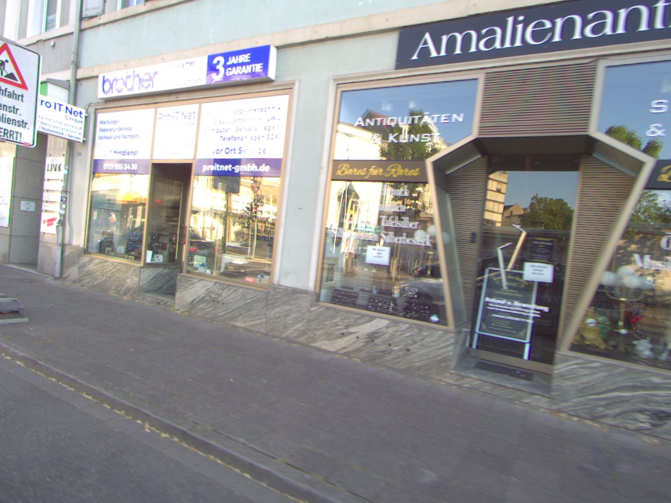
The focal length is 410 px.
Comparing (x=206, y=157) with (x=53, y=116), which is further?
(x=53, y=116)

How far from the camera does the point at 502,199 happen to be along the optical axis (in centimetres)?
987

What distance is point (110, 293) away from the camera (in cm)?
729

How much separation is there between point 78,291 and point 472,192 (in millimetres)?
6800

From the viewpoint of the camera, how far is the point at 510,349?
599cm

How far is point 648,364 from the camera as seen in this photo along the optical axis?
3854 millimetres

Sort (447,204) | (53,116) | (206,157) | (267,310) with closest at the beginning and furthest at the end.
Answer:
1. (447,204)
2. (267,310)
3. (206,157)
4. (53,116)

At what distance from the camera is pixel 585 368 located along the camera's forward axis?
12.7 ft

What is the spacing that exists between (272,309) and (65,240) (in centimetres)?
546

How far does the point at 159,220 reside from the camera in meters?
9.79

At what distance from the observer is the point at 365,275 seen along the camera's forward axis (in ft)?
21.9

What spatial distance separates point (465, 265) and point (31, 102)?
617cm

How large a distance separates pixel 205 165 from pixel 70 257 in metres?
3.84

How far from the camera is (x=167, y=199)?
385 inches

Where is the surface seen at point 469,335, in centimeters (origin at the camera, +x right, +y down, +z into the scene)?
(173, 106, 538)

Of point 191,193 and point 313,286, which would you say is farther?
point 191,193

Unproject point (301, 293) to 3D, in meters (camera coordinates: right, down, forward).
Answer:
(-0.44, 0.52, 5.37)

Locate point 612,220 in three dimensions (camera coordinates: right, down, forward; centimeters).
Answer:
(298, -32, 454)

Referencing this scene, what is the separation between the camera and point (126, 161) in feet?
24.2

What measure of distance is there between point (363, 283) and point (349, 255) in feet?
2.58

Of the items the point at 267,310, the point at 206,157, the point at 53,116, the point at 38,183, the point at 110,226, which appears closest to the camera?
the point at 267,310

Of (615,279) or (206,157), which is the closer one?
(615,279)

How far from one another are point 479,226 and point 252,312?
319 cm
